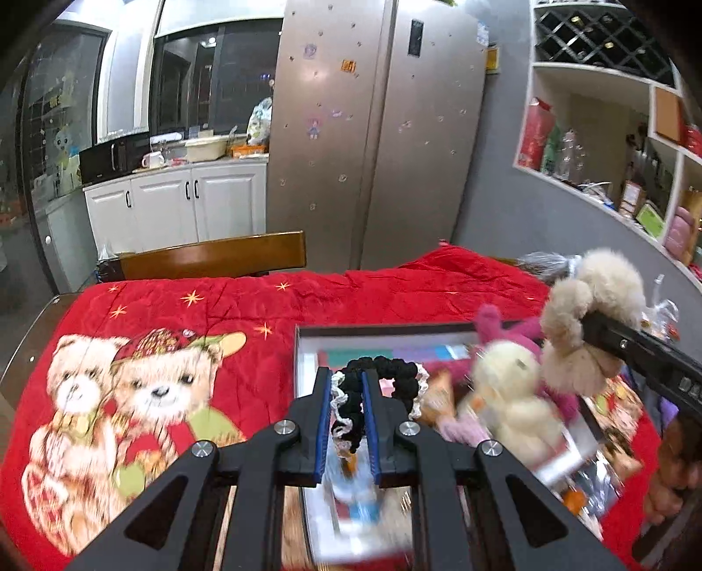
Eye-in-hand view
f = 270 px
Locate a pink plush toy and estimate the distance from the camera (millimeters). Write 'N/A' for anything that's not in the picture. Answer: (488, 320), 267 mm
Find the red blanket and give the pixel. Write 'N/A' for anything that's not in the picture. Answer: (176, 316)
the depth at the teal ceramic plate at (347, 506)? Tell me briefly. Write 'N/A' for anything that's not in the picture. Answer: N/A
